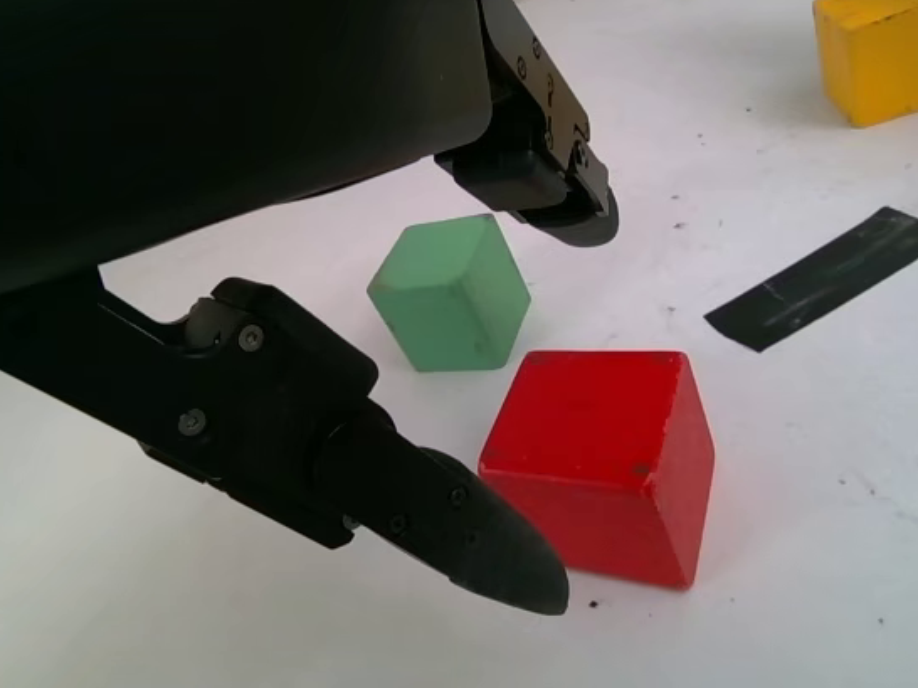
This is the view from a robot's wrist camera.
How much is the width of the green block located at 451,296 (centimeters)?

5.9 centimeters

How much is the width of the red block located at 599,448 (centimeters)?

6.3 centimeters

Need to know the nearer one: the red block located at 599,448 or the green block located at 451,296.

the red block

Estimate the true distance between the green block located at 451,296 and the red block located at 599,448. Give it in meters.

0.107 meters

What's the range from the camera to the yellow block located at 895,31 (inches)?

10.2 inches

